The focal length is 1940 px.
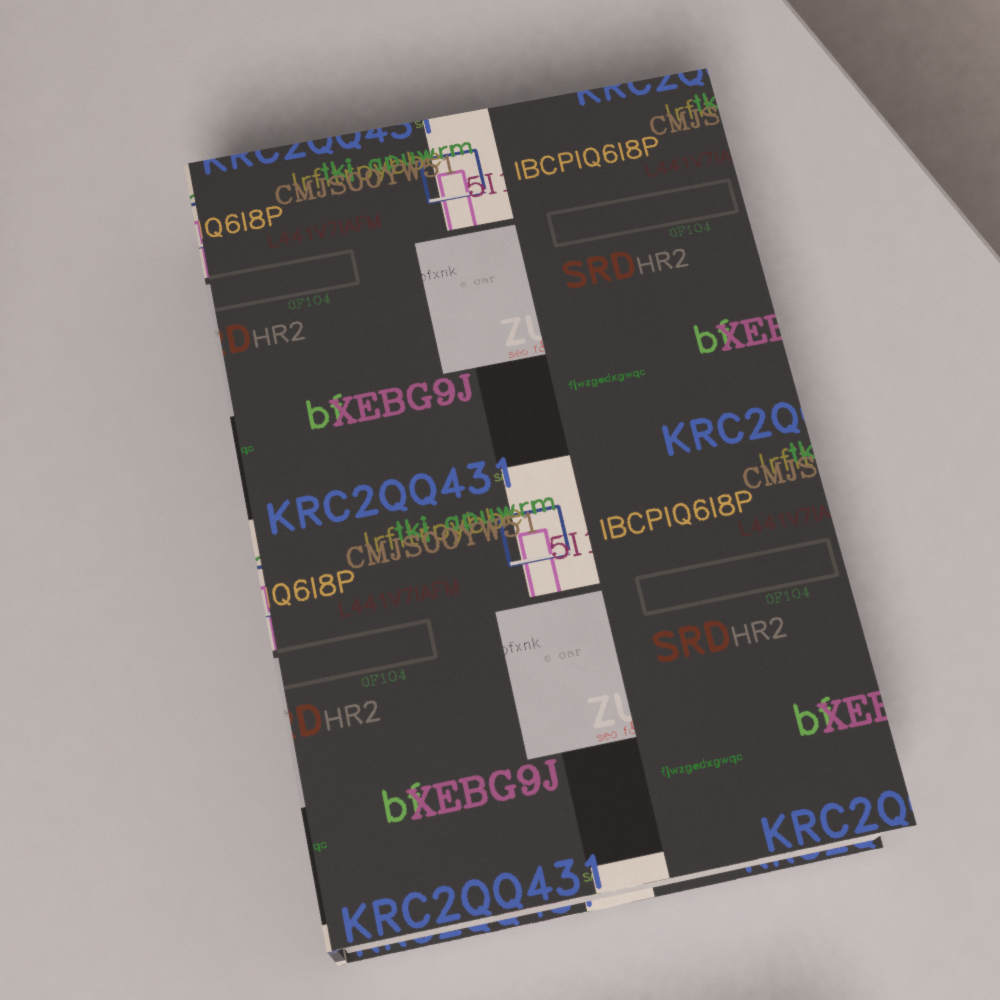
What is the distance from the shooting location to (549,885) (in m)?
0.380

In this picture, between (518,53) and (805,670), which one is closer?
(805,670)

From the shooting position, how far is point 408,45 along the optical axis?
475 millimetres

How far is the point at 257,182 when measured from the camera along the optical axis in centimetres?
42.5

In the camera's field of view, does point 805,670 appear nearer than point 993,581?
Yes

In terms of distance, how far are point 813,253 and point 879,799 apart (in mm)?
139

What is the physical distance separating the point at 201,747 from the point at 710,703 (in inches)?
4.42

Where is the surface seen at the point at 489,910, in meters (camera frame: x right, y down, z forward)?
(-0.002, 0.080, 0.378)

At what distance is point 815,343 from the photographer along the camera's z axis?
0.452 metres

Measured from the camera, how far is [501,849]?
0.382 metres

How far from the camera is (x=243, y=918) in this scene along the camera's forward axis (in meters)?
0.410

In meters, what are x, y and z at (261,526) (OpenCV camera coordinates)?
(-0.049, 0.005, 0.401)

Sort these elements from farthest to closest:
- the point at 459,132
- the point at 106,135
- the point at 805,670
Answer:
the point at 106,135, the point at 459,132, the point at 805,670

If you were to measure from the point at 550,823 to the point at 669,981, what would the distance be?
0.051 meters

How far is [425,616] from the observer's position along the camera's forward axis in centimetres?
39.6

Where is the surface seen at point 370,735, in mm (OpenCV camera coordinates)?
(-26, 47, 388)

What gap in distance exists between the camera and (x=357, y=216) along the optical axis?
423 millimetres

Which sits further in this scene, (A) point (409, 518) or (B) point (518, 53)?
(B) point (518, 53)

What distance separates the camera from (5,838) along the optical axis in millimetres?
415

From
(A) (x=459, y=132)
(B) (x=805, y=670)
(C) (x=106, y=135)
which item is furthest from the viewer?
(C) (x=106, y=135)

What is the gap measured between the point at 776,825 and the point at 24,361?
0.661 ft

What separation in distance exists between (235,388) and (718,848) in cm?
13.8

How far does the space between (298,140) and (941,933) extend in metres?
0.235
